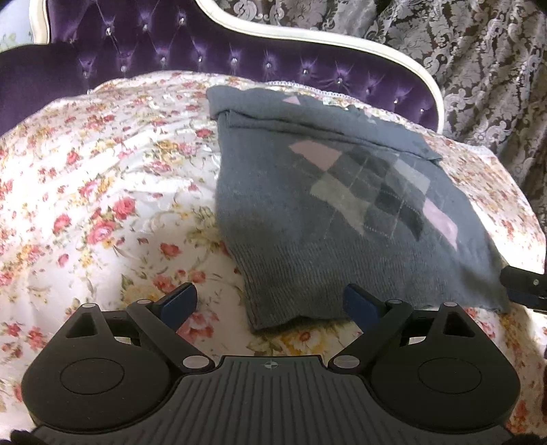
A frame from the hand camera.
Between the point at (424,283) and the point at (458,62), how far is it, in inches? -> 32.9
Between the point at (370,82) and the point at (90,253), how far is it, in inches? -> 28.6
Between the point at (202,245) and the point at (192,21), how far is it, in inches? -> 25.4
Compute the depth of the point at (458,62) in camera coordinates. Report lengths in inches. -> 20.4
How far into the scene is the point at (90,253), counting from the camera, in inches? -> 6.0
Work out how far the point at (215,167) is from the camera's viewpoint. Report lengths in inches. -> 9.9
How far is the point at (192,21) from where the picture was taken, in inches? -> 18.8
